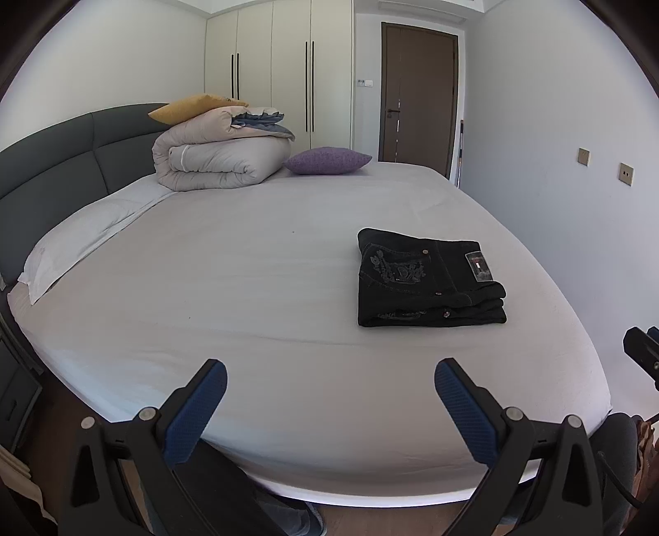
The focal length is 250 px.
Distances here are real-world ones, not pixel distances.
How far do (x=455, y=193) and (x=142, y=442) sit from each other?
3.714 ft

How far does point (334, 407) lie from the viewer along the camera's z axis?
25.0 centimetres

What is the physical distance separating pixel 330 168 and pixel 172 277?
882mm

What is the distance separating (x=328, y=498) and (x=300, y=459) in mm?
60

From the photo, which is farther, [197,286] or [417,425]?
[197,286]

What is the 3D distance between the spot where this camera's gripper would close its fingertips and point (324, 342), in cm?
19.9

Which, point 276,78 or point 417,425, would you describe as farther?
point 276,78

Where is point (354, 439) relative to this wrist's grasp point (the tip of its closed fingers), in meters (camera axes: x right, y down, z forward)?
(0.026, 0.121, 0.089)

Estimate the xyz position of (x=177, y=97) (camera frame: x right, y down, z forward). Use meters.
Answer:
(-1.405, -1.745, 1.499)

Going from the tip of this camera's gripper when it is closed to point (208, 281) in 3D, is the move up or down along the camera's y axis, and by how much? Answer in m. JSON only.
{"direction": "up", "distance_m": 0.043}

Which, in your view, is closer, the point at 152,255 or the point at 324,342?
the point at 324,342

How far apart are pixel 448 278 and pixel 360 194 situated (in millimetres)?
530

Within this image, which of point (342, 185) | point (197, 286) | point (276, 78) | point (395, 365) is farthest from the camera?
point (276, 78)

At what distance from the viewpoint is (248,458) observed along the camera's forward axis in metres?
0.204

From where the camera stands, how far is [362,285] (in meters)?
0.380

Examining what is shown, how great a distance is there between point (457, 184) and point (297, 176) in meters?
2.359

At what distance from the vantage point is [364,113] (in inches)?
90.96

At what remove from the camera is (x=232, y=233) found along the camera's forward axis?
610 mm

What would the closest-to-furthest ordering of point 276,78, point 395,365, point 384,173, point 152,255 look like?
point 395,365
point 152,255
point 384,173
point 276,78

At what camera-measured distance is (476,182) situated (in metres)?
2.100

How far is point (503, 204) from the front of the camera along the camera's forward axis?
1.691m

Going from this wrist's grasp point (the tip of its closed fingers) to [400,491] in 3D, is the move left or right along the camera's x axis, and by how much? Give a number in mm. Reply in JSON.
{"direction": "right", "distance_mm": 71}

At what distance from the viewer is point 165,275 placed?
46.0 centimetres

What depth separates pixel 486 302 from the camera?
0.347 m

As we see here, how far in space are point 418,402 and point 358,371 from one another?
8.2 centimetres

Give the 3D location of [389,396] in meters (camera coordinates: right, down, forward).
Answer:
(0.067, 0.124, 0.260)

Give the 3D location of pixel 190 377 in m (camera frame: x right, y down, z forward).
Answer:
(-0.178, 0.117, 0.269)
